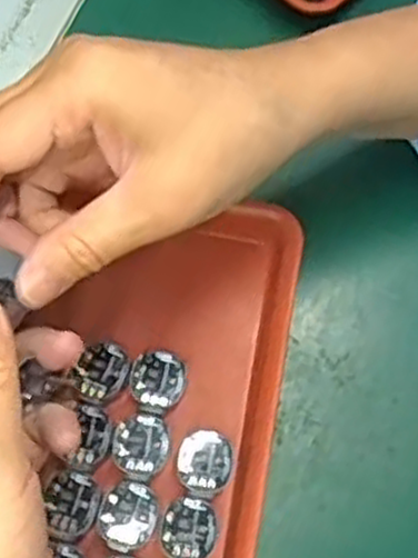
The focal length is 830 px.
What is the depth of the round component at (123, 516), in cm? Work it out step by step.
Edge pixels: (126, 480), (126, 553)
Physical span ≈ 3.2 cm
Span in pixels = 553 − 480 = 73 px
Depth = focal length × physical span ÷ span in pixels = 830 × 3.2 ÷ 73 = 36.4 cm
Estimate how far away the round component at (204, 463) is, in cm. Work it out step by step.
Edge pixels: (203, 429), (203, 498)
Physical span ≈ 3.1 cm
Span in pixels = 498 − 429 = 69 px
Depth = focal length × physical span ÷ span in pixels = 830 × 3.1 ÷ 69 = 37.3 cm
